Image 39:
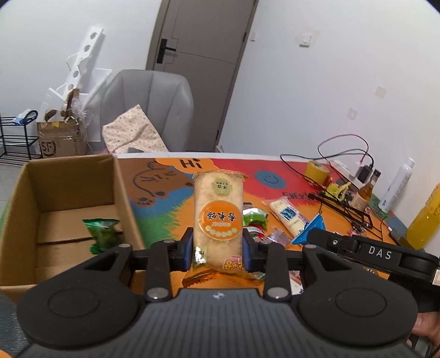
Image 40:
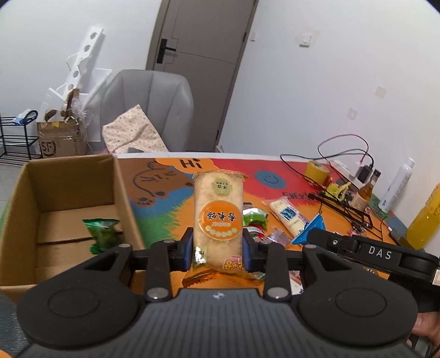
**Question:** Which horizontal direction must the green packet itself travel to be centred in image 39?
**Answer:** right

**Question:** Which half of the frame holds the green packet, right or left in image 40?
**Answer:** left

